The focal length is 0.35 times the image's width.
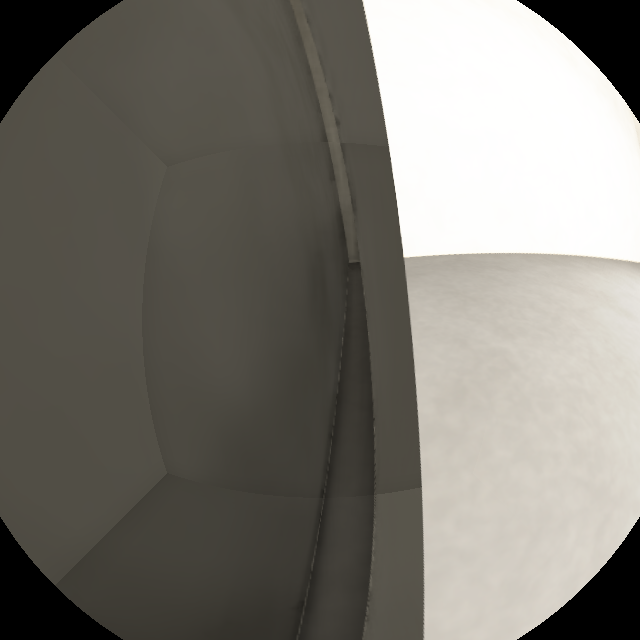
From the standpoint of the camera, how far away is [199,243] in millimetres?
125

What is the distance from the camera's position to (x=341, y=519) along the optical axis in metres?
0.295

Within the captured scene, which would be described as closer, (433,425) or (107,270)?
(107,270)

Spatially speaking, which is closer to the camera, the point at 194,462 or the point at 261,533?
the point at 194,462

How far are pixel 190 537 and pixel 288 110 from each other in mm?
661

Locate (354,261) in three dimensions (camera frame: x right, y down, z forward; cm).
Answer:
(30.2, -51.2, 192.0)

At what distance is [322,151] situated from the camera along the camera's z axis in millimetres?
942

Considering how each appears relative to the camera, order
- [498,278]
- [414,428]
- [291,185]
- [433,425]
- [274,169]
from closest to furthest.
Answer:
1. [414,428]
2. [274,169]
3. [291,185]
4. [433,425]
5. [498,278]

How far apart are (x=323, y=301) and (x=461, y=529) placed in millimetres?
567

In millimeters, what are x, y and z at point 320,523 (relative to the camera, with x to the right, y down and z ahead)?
(1, 368, 292)

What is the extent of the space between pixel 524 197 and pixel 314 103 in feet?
7.013

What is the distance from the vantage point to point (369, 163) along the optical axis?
0.092ft

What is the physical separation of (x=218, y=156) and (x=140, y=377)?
0.171m

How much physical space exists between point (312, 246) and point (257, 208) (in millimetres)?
266

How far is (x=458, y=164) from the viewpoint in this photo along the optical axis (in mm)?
1413

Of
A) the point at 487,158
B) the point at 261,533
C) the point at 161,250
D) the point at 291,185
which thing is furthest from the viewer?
the point at 487,158

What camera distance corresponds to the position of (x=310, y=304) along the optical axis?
40.5 centimetres

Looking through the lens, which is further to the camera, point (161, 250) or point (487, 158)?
point (487, 158)

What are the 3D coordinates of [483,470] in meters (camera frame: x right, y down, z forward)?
(0.326, 0.300, 0.296)

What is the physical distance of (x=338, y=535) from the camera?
0.266m

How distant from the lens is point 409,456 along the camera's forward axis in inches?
0.77

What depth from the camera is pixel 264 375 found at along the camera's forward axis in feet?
0.662

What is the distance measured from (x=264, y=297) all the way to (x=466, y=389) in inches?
22.26
